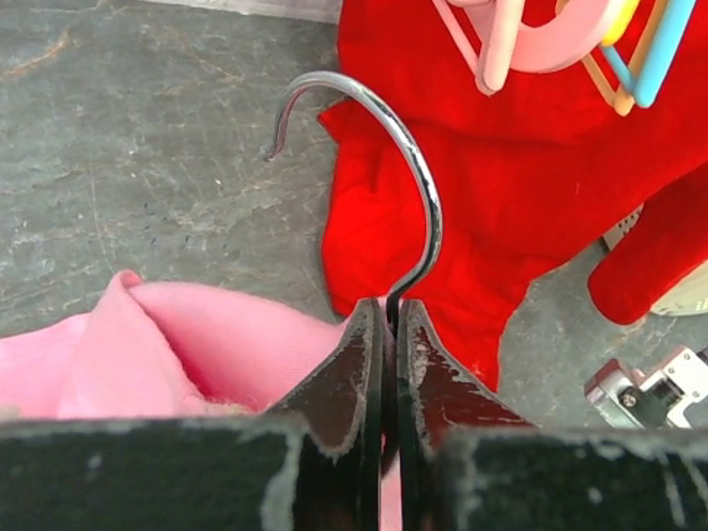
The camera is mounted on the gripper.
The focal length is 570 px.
Operator: Depth to the spot at x=698, y=387, please. (Unit: millimeters)
Robot: In camera coordinates, the spot at x=698, y=387 has a depth of 243 mm.
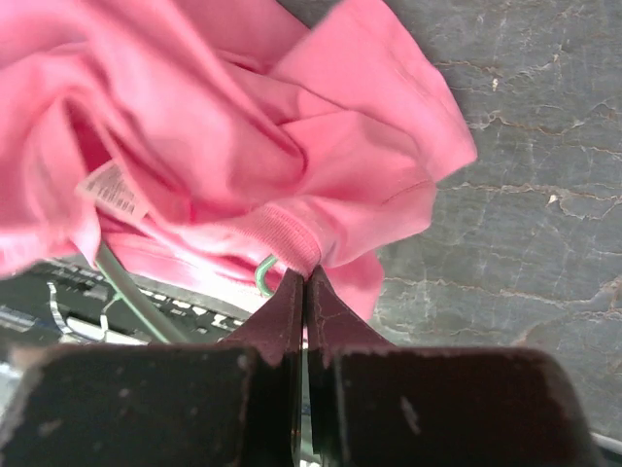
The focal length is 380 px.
Operator: Depth to the spot at x=556, y=244, please. (Unit: millimeters)
Robot: In camera coordinates, the spot at x=556, y=244 has a depth of 241 mm.
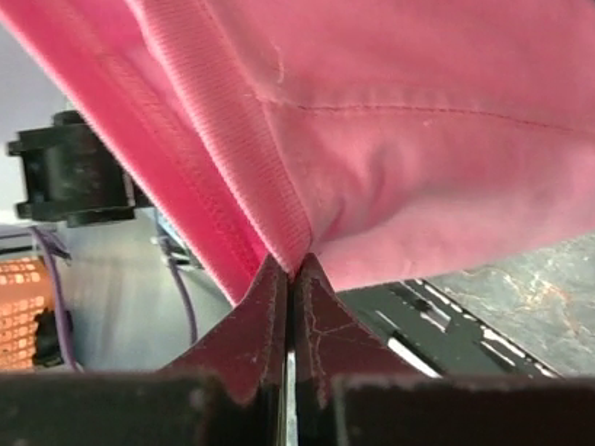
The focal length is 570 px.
Operator: Depth to the spot at x=486, y=15, please. (Unit: millimeters)
Robot: In camera coordinates, the spot at x=486, y=15 has a depth of 187 mm.
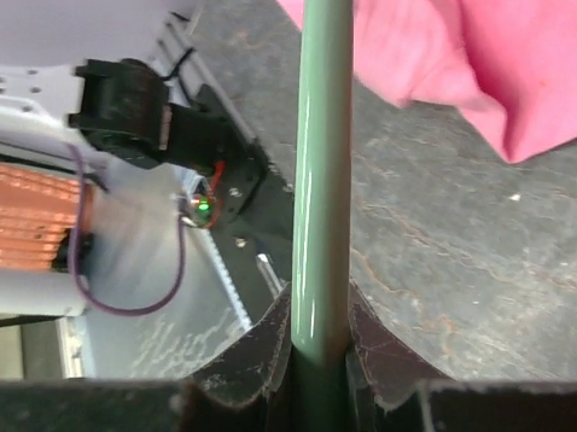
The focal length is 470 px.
Operator: Depth to the spot at x=293, y=372, please. (Unit: millimeters)
Robot: In camera coordinates, the spot at x=293, y=372 has a depth of 92 mm.
